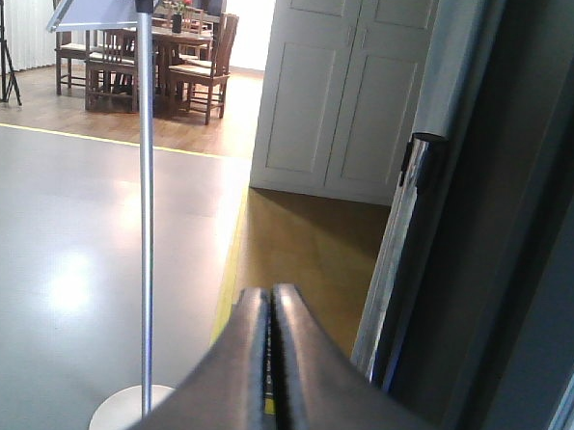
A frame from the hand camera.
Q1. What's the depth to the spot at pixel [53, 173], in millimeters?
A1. 2830 mm

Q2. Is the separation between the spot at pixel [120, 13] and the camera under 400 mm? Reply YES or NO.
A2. NO

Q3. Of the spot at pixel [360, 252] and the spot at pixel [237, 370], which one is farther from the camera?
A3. the spot at pixel [360, 252]

